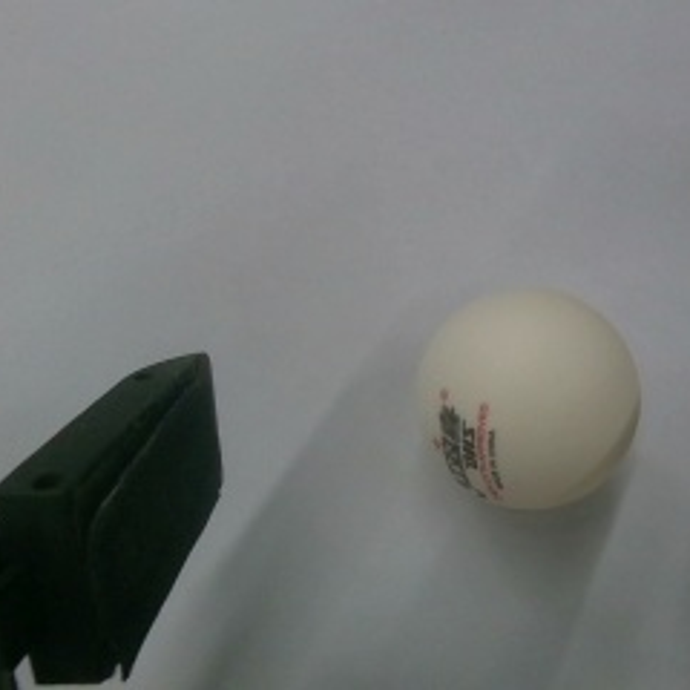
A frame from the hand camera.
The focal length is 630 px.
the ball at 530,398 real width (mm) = 37
